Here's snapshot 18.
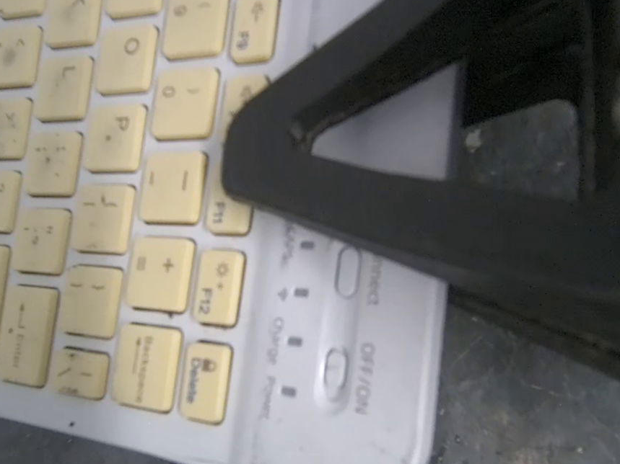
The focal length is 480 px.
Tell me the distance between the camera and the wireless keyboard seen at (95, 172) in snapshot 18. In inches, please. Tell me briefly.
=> 4.2 in, roughly.
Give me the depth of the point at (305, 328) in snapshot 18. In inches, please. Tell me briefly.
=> 3.2 in.
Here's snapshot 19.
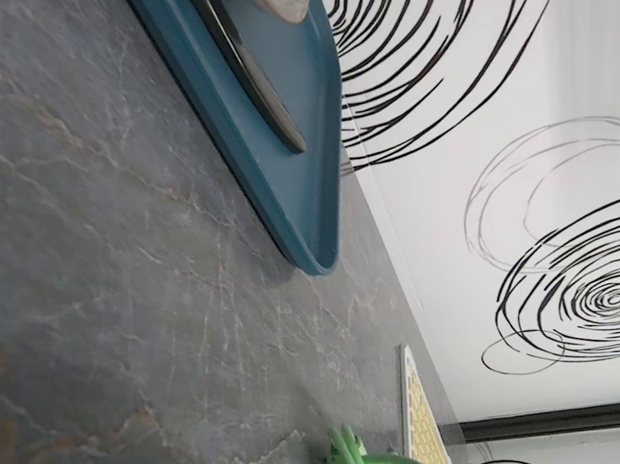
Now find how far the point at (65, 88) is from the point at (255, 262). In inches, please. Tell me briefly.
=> The distance is about 3.6 in.
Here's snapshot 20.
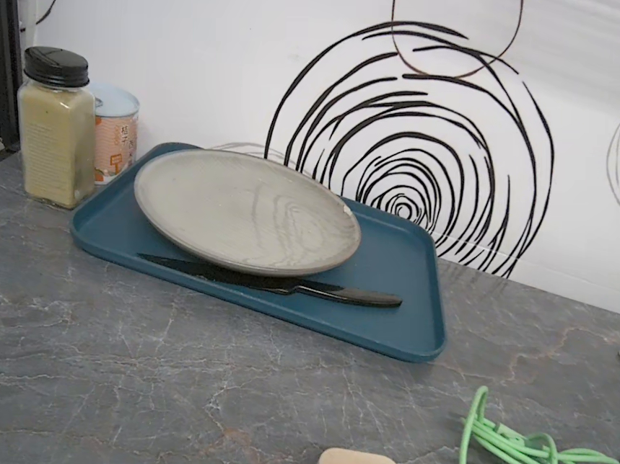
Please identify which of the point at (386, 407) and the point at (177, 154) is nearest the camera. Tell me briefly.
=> The point at (386, 407), I think.
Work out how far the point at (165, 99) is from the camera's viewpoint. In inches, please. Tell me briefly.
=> About 21.1 in.
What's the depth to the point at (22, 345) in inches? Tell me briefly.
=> The depth is 10.8 in.
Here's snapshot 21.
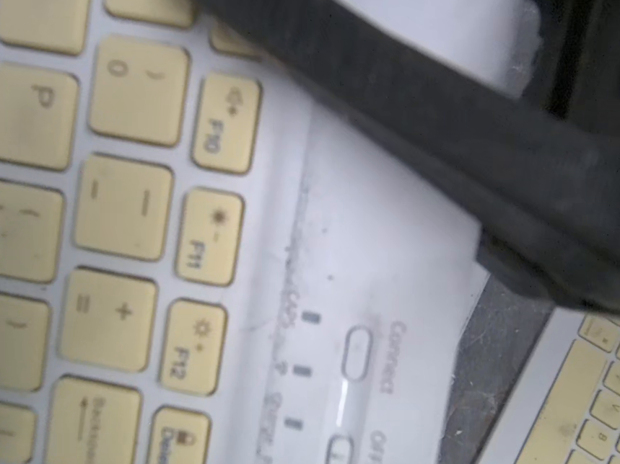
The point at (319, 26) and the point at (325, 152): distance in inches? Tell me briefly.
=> Around 0.6 in, point to point.
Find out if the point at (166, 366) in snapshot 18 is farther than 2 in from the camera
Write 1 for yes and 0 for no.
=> 1
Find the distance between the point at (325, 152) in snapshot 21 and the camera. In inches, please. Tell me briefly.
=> Looks like 2.9 in.
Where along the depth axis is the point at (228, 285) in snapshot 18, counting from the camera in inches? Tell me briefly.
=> It's roughly 3.5 in from the lens.
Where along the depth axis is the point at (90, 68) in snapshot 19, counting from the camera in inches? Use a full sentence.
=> The camera is 5.0 in from the point at (90, 68) in snapshot 19.
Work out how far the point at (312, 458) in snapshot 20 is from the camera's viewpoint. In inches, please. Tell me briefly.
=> Approximately 10.4 in.
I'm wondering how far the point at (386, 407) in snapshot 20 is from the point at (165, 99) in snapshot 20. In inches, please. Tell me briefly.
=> Around 15.2 in, point to point.
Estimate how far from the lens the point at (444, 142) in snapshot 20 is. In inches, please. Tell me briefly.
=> Estimated at 20.7 in.
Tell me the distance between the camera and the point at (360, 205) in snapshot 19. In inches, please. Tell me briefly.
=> The point at (360, 205) in snapshot 19 sits about 16.1 in away.
